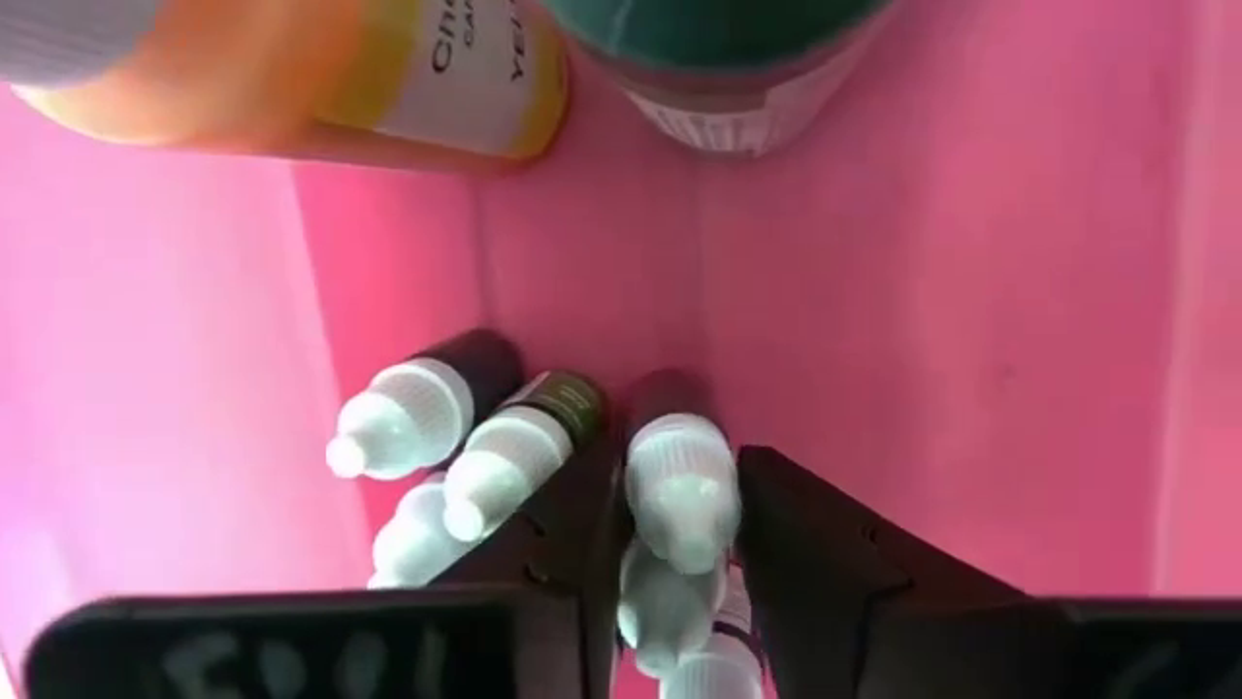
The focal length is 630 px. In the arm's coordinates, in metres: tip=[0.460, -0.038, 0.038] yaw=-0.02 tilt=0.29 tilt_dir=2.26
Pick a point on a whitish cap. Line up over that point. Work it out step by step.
Whitish cap: at (680, 509)
Going straight down, the gripper lands at: (684, 465)
Error right in the picture ≈ 0.002 m
Error up in the picture ≈ 0.001 m
Picture right, in the arm's axes = (cos(yaw), sin(yaw)) = (cos(-0.02), sin(-0.02)) = (1.000, -0.020)
Picture up, in the arm's axes = (-sin(yaw), cos(yaw)) = (0.020, 1.000)
Move = error right × picture right + error up × picture up = 0.002 × (1.000, -0.020) + 0.001 × (0.020, 1.000) = (0.002, 0.001) m
Target = tip + move = (0.460, -0.038) + (0.002, 0.001) = (0.462, -0.037) m
Length of the move = √(0.002² + 0.001²) = 0.002 m
Lined up before moving (within 0.02 m)? 0.002 < 0.02, so yes
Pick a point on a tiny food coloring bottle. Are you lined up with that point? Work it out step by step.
Tiny food coloring bottle: at (676, 466)
Going straight down, the gripper lands at: (684, 465)
Error right in the picture ≈ 0.001 m
Error up in the picture ≈ 0.006 m
Picture right, in the arm's axes = (cos(yaw), sin(yaw)) = (cos(-0.02), sin(-0.02)) = (1.000, -0.020)
Picture up, in the arm's axes = (-sin(yaw), cos(yaw)) = (0.020, 1.000)
Move = error right × picture right + error up × picture up = 0.001 × (1.000, -0.020) + 0.006 × (0.020, 1.000) = (0.001, 0.006) m
Target = tip + move = (0.460, -0.038) + (0.001, 0.006) = (0.461, -0.032) m
Length of the move = √(0.001² + 0.006²) = 0.006 m
Lined up (within 0.02 m)? 0.006 < 0.02, so yes
